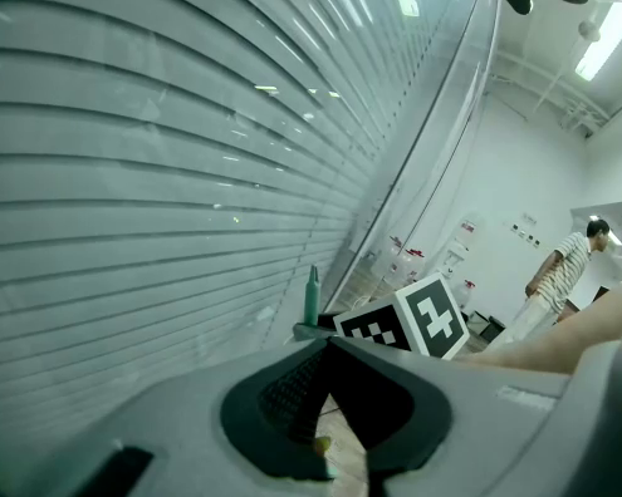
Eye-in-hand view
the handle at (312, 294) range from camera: 0.256 metres.
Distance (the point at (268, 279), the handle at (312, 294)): 0.065 metres.
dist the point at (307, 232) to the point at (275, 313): 0.176 metres.
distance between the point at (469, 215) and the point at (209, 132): 2.931 metres.
